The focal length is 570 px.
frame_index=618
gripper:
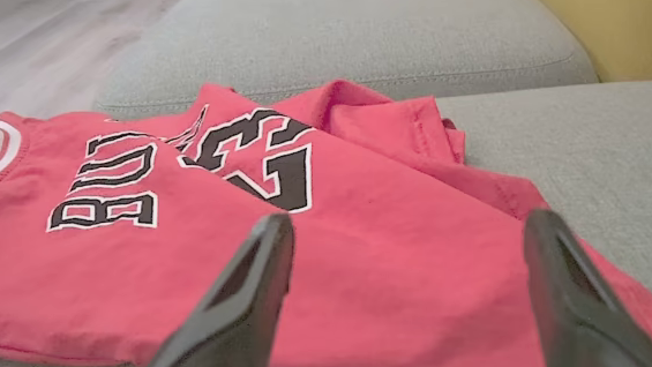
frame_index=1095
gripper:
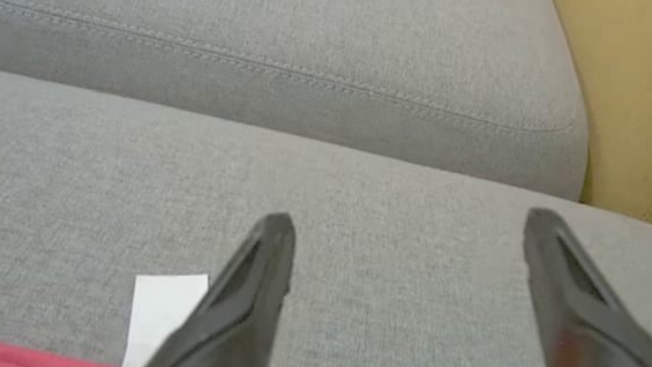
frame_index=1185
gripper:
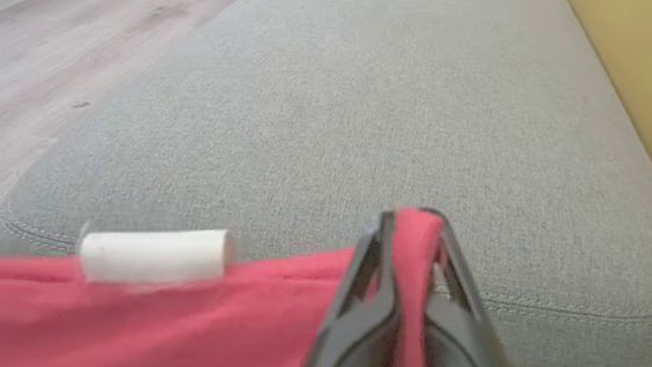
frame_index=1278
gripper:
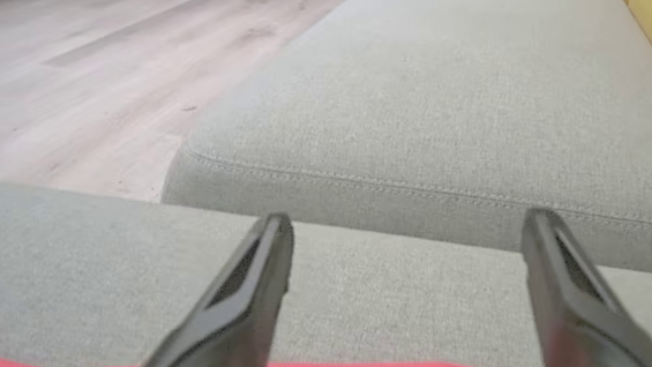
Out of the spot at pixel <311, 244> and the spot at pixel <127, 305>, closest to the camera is the spot at pixel <127, 305>.
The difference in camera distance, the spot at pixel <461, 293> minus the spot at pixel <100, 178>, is -86.7 centimetres.
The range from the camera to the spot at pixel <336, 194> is 50.5 centimetres.
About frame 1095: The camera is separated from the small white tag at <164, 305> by 20.9 centimetres.
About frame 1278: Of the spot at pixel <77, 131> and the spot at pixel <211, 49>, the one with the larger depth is the spot at pixel <211, 49>.
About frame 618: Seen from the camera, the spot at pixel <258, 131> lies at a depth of 32.8 centimetres.
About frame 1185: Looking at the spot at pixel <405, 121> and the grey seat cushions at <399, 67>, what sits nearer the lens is the spot at pixel <405, 121>.
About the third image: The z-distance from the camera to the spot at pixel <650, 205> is 43.3 centimetres.
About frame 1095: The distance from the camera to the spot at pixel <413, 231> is 27.3 centimetres.
